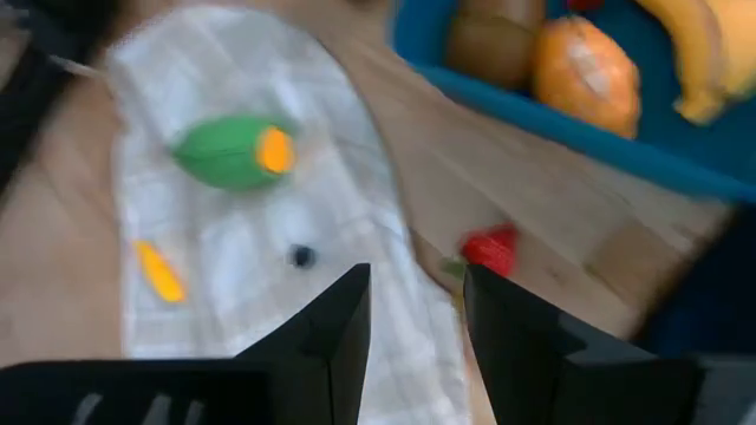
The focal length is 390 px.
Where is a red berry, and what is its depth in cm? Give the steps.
Position in the image: (489, 249)
Edges: (462, 247), (515, 250)
Size in pixels = √((515 − 462)² + (250 − 247)²) = 53 px
Physical size ≈ 2.8 cm
Distance from the camera = focal length × physical size ÷ size in pixels = 390 × 2.8 ÷ 53 = 20.6 cm
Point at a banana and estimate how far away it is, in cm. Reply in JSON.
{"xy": [691, 53], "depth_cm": 17.8}
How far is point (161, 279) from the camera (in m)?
0.301
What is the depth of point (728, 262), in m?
0.175
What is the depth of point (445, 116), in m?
0.246
